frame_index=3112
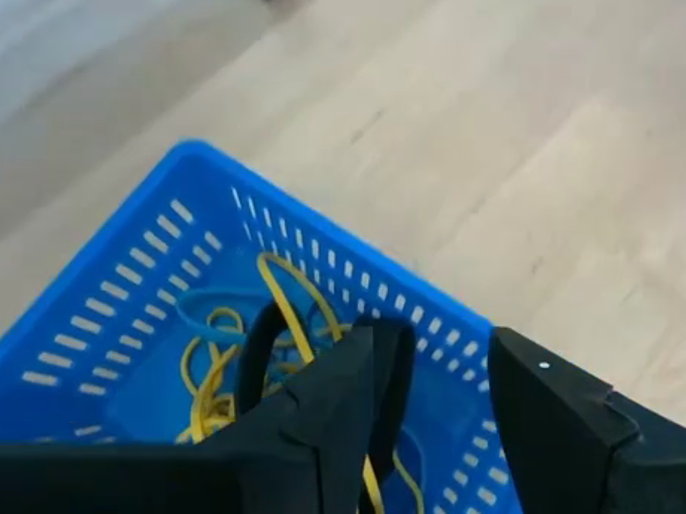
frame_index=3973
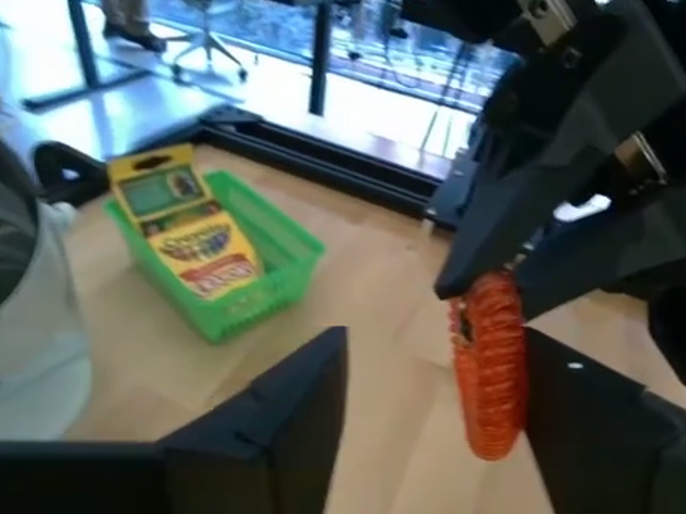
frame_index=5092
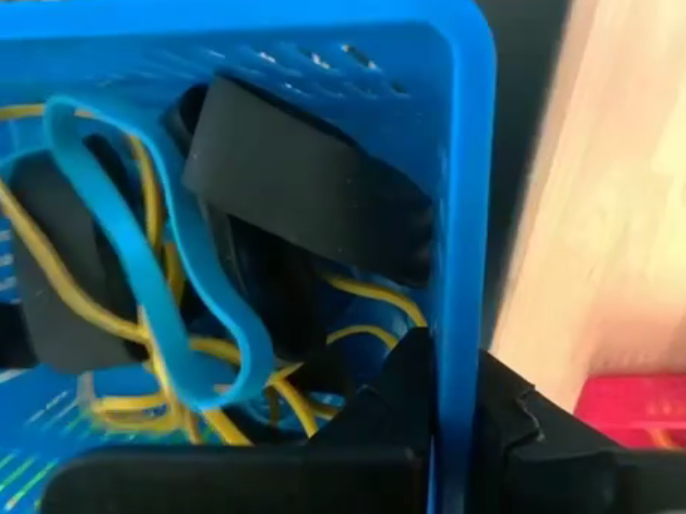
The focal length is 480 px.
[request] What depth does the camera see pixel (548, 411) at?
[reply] around 6.5 cm
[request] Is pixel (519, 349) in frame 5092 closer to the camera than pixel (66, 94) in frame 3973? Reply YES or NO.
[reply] YES
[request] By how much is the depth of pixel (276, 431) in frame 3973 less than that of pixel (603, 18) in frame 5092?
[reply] 15.6 cm
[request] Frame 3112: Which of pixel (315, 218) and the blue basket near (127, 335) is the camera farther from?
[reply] the blue basket near (127, 335)
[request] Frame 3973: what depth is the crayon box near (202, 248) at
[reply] around 40.2 cm
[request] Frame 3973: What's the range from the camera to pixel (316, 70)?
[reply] around 214.3 cm
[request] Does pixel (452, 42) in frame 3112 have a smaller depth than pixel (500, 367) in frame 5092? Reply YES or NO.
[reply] NO
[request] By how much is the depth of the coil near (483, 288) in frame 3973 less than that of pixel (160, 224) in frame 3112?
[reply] 6.9 cm
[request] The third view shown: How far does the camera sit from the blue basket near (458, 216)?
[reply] around 6.4 cm
